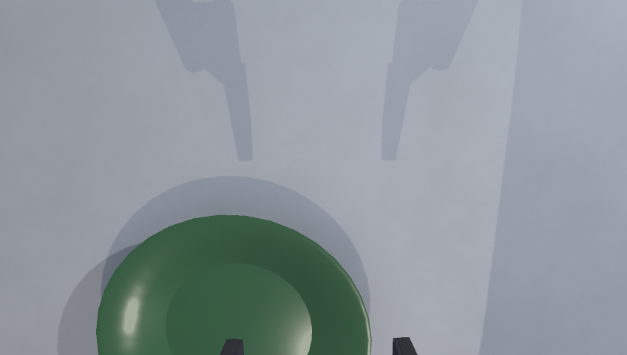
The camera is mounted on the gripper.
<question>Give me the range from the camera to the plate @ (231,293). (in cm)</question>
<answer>27.1 centimeters.</answer>
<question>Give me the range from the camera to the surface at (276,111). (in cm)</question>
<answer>24.9 centimeters.</answer>
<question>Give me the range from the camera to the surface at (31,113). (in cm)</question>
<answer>25.1 centimeters.</answer>
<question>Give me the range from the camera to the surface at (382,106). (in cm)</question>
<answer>24.8 centimeters.</answer>
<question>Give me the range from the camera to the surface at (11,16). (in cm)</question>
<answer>23.9 centimeters.</answer>
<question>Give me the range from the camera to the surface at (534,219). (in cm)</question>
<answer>26.2 centimeters.</answer>
